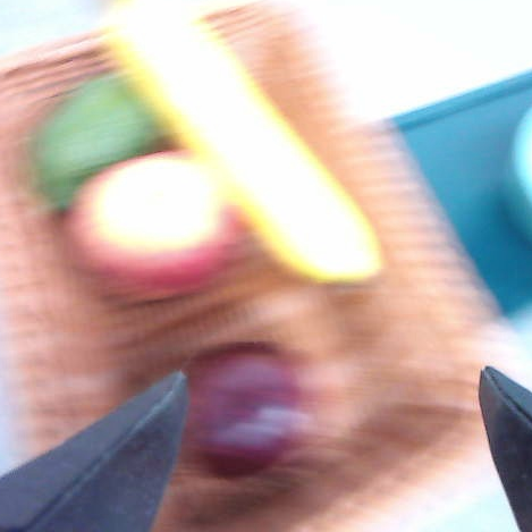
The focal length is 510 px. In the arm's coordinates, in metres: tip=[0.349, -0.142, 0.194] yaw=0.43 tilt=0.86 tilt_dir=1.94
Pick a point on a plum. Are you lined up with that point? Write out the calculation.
Plum: at (248, 411)
Spot straight below the gripper: (317, 468)
Gap right in the image: about -0.030 m
Gap up in the image: about 0.015 m
Image right, in the arm's axes = (cos(yaw), sin(yaw)) = (cos(0.43), sin(0.43)) = (0.909, 0.417)
Image up, in the arm's axes = (-sin(yaw), cos(yaw)) = (-0.417, 0.909)
Move = gap right * image right + gap up * image up = -0.030 * (0.909, 0.417) + 0.015 * (-0.417, 0.909) = (-0.034, 0.001) m
New position = tip + move = (0.349, -0.142) + (-0.034, 0.001) = (0.315, -0.141) m
Distance to move = sqrt((-0.034)^2 + 0.001^2) = 0.034 m
Lined up (within 0.02 m)? 0.034 >= 0.02, so no
